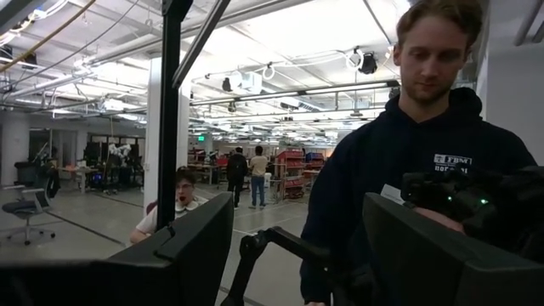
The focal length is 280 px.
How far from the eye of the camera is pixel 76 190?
527.7cm

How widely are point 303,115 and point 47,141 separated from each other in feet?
16.081

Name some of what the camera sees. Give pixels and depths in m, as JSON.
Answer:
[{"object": "dark hoodie", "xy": [399, 161], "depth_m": 0.579}]

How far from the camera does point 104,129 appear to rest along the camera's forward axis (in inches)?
211.57

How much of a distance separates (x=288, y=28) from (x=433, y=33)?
3.258m

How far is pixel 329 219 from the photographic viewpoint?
0.651 metres

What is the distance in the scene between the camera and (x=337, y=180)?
65.5 cm

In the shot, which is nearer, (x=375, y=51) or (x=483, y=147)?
(x=483, y=147)

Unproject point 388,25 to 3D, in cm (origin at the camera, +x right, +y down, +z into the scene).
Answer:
(138.0, -156.5, 329.5)

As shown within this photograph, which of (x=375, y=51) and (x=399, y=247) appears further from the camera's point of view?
(x=375, y=51)

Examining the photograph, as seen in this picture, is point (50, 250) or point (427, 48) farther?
point (50, 250)

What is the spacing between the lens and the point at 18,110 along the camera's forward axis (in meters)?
4.884

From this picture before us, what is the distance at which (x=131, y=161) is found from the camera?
5.469 metres

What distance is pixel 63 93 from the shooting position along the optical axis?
16.784ft

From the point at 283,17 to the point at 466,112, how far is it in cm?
310.1

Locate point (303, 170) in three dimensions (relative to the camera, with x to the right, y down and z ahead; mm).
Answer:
(575, 298, 5559)

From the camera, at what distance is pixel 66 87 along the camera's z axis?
514.0 cm

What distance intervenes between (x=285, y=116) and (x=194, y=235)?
5586 mm
